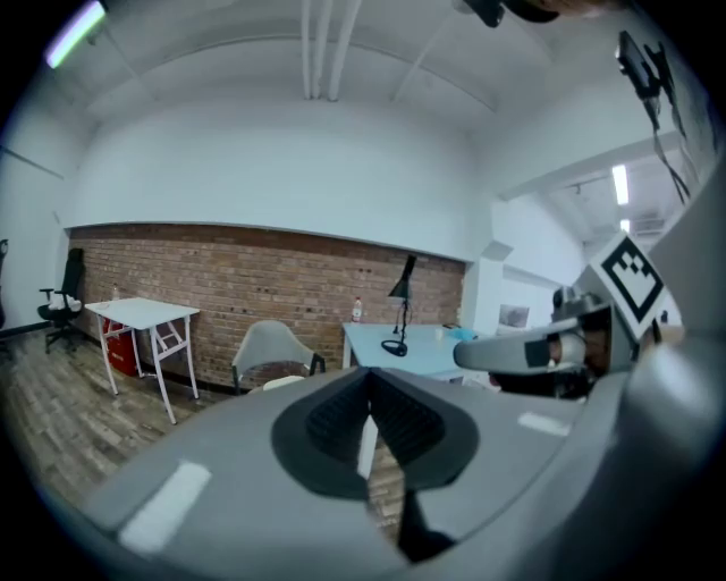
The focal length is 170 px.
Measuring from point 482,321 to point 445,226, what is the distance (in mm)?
1055

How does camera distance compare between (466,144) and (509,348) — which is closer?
(509,348)

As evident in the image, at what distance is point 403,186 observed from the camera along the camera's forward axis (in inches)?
52.88

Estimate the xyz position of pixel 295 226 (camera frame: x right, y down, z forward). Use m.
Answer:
(-0.486, -0.417, 1.125)

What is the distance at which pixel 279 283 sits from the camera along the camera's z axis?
1.234m

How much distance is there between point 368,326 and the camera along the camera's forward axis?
1368mm

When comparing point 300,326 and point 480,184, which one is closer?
point 300,326

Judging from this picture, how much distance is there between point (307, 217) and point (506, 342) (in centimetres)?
127.7

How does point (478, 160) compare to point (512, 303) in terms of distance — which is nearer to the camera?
point (478, 160)

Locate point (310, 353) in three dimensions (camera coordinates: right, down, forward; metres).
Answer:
(-0.347, 0.435, 1.024)

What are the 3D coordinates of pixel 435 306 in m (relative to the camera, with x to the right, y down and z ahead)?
(0.700, 0.214, 1.625)

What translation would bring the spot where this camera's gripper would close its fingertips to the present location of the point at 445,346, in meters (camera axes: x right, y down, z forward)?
(0.506, 0.337, 0.890)

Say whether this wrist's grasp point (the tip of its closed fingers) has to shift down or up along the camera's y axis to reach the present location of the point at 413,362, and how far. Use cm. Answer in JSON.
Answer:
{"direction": "down", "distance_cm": 31.5}

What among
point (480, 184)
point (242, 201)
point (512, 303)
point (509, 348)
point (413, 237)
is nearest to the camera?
point (509, 348)

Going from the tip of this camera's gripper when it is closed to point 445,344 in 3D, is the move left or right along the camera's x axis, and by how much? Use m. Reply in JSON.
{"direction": "right", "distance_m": 0.523}

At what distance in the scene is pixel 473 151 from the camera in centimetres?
160.7

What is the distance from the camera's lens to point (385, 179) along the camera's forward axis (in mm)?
1297

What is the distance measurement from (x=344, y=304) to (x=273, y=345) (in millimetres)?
610

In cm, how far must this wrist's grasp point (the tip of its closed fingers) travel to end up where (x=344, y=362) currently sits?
137.4

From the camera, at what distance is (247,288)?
1.166 metres

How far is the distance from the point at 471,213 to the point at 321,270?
1.629 m

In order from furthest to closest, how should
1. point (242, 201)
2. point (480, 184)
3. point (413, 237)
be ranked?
1. point (480, 184)
2. point (413, 237)
3. point (242, 201)

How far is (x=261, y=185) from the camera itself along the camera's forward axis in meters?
1.037

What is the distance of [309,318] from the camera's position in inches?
51.19

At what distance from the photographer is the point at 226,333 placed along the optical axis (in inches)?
43.96

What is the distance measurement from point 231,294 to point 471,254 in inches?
86.44

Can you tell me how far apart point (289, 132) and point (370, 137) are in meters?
0.693
